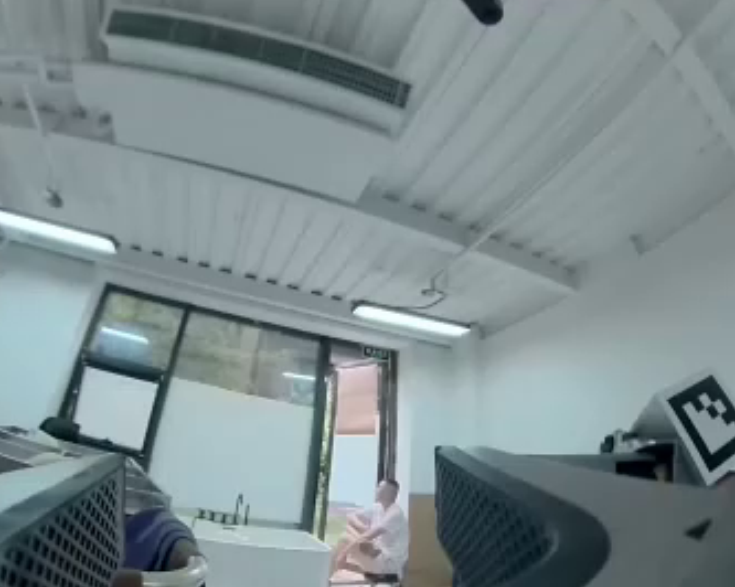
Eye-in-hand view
> depth from camera for the spot at (113, 336)
Report lengths in feet. Answer in JSON.
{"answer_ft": 9.3}
> Find the distance between the spot at (365, 466) and the spot at (418, 199). Report lengths in feet. Answer in JSON.
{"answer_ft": 9.8}
> From the viewpoint of this shot, is the spot at (261, 354) under 6.1 feet away? Answer in JSON.
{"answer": false}
> Find the depth of the spot at (400, 376). Report lengths in feet. Answer in JSON.
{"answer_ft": 13.6}
> How far does the spot at (400, 376) sit from the spot at (113, 336) in feet? Answer in JSON.
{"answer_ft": 11.0}
> Checking: how far is the spot at (418, 199) from my camera right now in feet? Answer in JSON.
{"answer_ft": 7.9}
> Camera-to-spot at (563, 148) range in feet? Answer in JSON.
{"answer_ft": 6.4}
